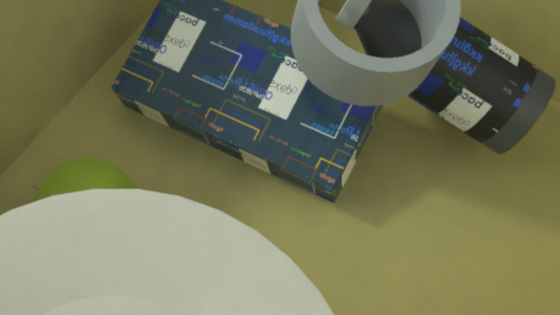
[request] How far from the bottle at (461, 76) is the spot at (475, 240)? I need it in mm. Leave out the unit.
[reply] 110
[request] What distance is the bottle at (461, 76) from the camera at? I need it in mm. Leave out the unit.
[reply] 541
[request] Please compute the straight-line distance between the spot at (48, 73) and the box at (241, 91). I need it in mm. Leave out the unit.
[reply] 132
